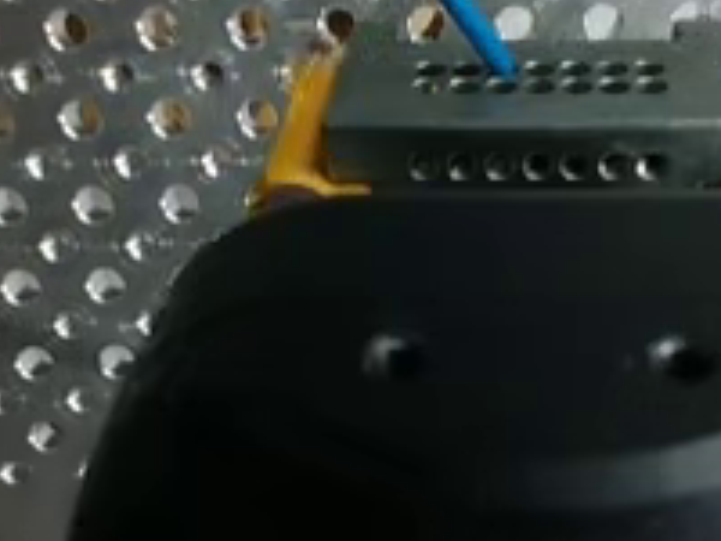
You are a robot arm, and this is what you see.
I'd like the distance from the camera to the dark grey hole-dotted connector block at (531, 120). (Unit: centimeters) 11.4 centimeters
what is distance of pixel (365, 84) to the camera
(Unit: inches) 4.9 inches
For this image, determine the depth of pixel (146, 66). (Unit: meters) 0.256 meters
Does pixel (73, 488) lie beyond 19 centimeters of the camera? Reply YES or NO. YES
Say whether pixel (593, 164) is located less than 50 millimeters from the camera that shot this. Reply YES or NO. NO
